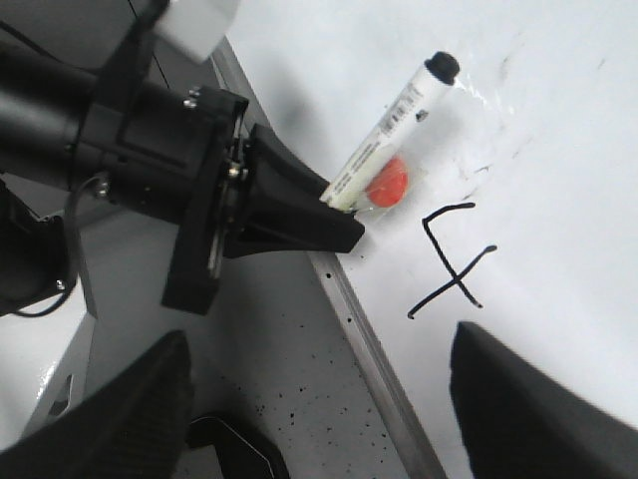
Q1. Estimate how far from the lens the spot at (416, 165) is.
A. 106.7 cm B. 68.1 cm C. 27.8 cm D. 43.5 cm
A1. C

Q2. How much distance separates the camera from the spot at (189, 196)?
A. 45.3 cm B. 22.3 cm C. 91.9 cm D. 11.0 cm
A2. B

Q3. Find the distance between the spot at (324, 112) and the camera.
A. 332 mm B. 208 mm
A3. A

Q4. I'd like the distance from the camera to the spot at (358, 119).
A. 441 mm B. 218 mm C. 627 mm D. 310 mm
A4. D

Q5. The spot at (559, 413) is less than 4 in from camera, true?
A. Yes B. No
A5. A

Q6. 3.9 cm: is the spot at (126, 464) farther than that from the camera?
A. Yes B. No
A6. A

